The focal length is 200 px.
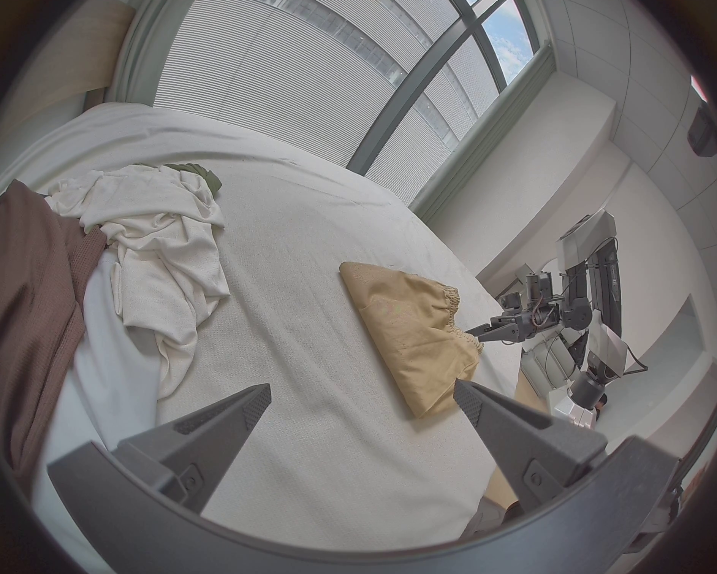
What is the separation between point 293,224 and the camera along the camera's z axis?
35.2cm

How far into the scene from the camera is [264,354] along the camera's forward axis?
17.4 cm

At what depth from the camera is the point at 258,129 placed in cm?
83.9

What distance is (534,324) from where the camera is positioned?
306mm

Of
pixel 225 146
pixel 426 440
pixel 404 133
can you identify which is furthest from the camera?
pixel 404 133

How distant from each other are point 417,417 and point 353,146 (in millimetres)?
1576

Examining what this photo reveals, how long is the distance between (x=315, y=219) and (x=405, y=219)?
2.251 ft

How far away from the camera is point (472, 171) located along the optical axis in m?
1.648

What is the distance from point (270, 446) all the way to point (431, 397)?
0.572 feet

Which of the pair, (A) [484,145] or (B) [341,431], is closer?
(B) [341,431]

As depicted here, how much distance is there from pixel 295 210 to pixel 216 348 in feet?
1.066

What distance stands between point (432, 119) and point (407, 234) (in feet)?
3.969

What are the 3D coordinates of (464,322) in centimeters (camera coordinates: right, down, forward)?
(28.7, 9.7, 49.0)

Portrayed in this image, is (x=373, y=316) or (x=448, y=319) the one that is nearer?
(x=373, y=316)

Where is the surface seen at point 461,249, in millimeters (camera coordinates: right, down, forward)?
(1077, -387, 1888)

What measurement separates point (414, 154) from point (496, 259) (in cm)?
129.6

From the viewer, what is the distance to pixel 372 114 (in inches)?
43.40

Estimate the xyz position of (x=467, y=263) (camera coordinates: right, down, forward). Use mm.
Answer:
(1126, -247, 1874)

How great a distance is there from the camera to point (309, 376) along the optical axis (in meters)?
0.183

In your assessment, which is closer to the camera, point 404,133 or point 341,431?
point 341,431

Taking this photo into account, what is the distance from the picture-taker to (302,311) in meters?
0.235

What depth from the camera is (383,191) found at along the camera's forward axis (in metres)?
1.290

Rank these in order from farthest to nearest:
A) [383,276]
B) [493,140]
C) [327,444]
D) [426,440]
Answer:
[493,140] → [383,276] → [426,440] → [327,444]
